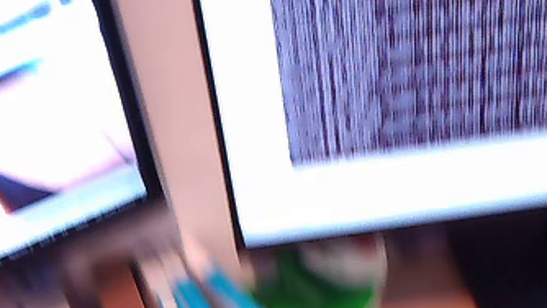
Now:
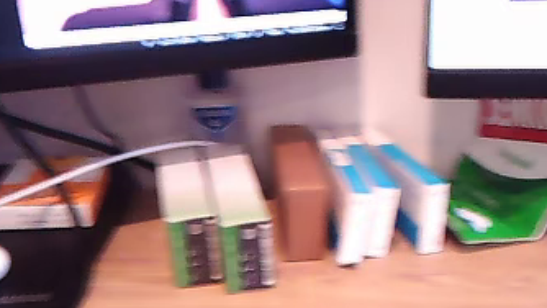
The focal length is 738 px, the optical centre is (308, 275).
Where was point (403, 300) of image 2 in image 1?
out of view
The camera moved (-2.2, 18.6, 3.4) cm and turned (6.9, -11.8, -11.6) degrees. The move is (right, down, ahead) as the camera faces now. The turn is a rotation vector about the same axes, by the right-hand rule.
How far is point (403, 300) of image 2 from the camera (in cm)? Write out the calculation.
Same point in image 1: out of view, so can't triangulate
Estimated depth: about 46.6 cm
